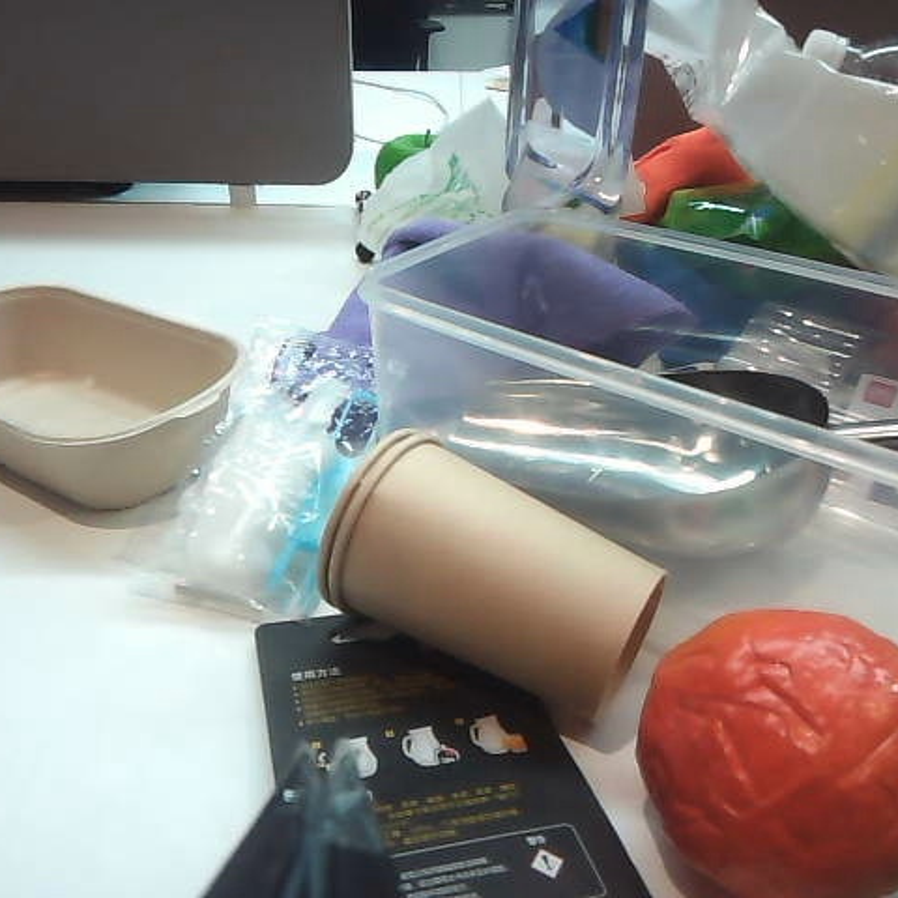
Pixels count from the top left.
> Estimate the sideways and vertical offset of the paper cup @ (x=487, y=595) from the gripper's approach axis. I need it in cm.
3.1 cm right; 8.6 cm down
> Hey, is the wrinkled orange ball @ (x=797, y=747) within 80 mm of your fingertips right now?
no
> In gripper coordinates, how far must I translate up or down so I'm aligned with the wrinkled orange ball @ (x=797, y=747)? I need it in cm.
7.4 cm down
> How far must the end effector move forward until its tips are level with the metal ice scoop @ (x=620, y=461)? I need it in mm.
187 mm
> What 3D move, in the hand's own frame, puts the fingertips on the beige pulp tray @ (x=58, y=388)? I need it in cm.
18.4 cm left; 11.4 cm down; 35.2 cm forward
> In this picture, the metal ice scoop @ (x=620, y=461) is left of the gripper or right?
right
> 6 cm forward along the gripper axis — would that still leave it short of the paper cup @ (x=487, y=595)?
yes
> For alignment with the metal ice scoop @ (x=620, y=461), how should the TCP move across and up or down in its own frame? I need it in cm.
7.9 cm right; 6.4 cm down
